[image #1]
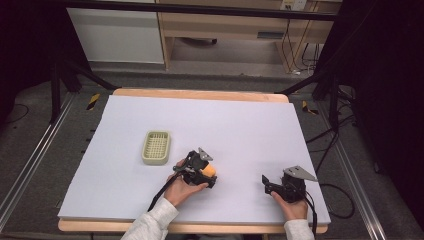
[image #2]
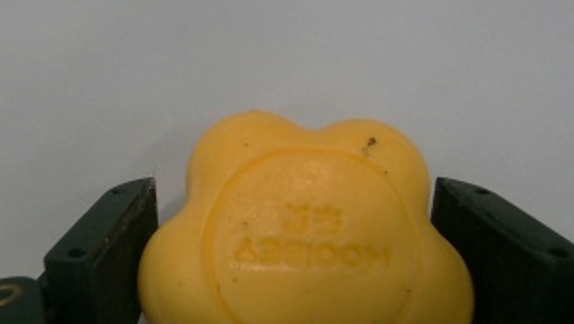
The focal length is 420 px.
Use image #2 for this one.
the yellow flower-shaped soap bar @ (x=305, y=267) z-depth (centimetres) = 6.7
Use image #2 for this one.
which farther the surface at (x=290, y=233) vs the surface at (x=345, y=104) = surface at (x=345, y=104)
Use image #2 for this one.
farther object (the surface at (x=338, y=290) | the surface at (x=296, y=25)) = surface at (x=296, y=25)
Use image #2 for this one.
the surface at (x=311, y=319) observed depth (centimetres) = 6.5
